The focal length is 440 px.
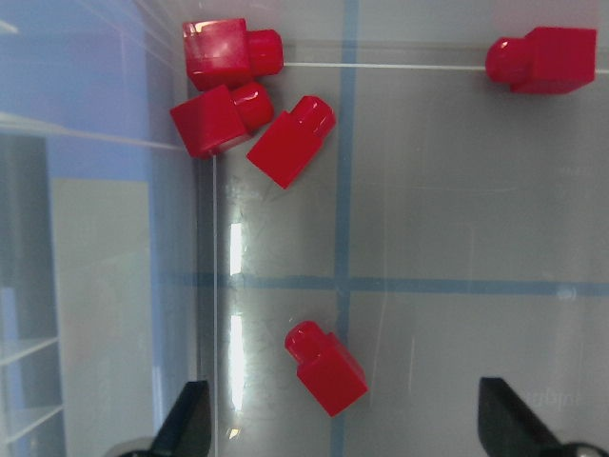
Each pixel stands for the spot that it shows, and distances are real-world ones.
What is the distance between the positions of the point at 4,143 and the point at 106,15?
0.086 meters

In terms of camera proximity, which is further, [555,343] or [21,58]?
[555,343]

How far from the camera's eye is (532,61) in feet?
0.860

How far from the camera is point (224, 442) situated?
324mm

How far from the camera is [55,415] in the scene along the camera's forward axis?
0.545ft

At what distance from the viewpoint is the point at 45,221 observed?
0.517 feet

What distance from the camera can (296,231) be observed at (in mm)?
307

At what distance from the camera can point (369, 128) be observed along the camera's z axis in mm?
298

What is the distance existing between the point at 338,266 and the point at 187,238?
0.343 feet

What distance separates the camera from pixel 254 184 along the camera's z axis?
0.303m

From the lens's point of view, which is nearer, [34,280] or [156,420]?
[34,280]

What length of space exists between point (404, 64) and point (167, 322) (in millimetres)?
225

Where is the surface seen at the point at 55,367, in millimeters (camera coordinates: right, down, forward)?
(-94, 52, 165)

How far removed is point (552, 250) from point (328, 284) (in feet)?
0.517

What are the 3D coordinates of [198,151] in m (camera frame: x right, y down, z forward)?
(-0.066, -0.048, 0.269)

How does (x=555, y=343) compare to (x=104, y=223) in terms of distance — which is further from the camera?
(x=555, y=343)

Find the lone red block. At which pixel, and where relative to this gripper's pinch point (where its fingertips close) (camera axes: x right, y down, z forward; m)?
(329,367), offset (0.002, 0.031, 0.124)

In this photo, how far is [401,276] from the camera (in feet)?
1.018
